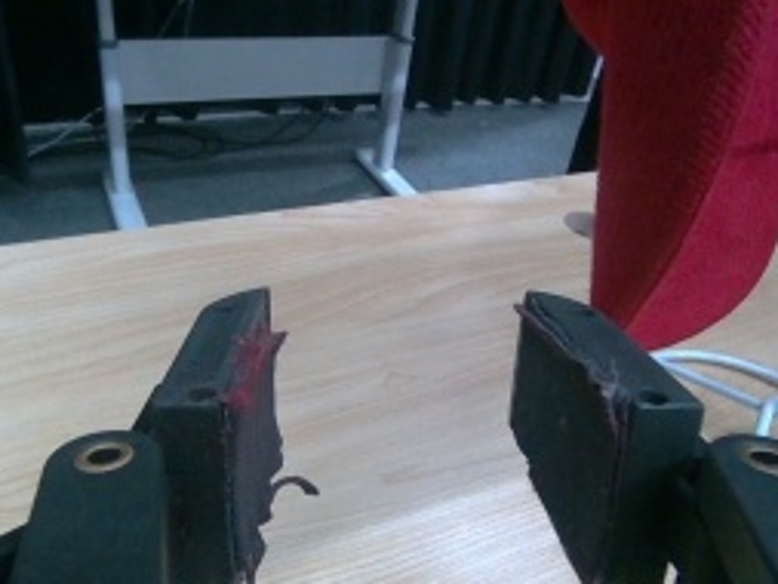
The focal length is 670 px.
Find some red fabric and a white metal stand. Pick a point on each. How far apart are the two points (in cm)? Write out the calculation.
Red fabric: pixel (687, 19), depth ≈ 10.7 cm
White metal stand: pixel (155, 72), depth ≈ 154.2 cm
Gap in the image plane ≈ 71.3 cm
Depth gap = 154.2 - 10.7 = 143.5 cm
Total distance = √(gap in the image plane² + depth gap²) = √(71.3² + 143.5²) = 160.2 cm
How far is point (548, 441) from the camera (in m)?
0.091
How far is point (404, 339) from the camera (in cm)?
37.5
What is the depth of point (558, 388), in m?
0.087
